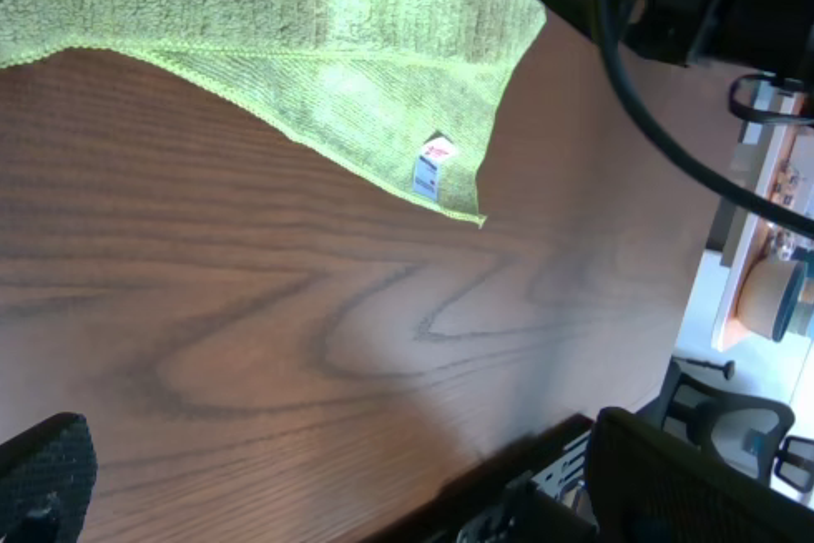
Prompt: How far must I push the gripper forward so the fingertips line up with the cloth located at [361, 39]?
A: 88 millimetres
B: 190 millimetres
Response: B: 190 millimetres

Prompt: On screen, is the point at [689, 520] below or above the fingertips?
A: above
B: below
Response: B: below

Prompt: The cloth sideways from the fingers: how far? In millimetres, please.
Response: Right 14 millimetres.

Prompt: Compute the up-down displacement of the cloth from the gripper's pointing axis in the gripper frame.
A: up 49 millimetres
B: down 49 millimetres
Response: A: up 49 millimetres

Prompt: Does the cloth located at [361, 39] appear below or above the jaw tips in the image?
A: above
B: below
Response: A: above

